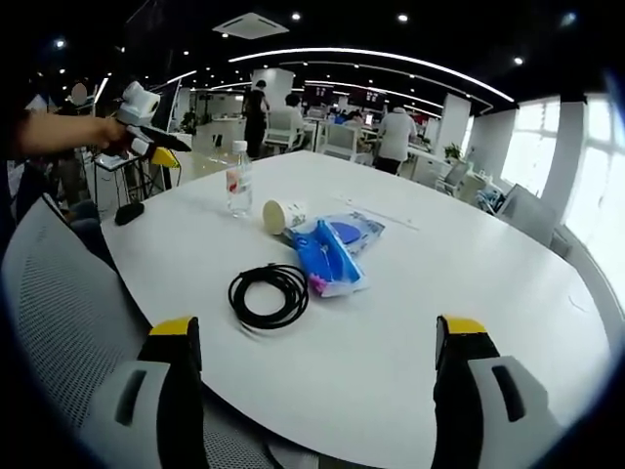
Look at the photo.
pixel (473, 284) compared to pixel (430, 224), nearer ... Pixel (473, 284)
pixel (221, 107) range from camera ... 4.72 metres
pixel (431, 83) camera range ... 3.68 metres
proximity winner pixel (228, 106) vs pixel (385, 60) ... Pixel (385, 60)
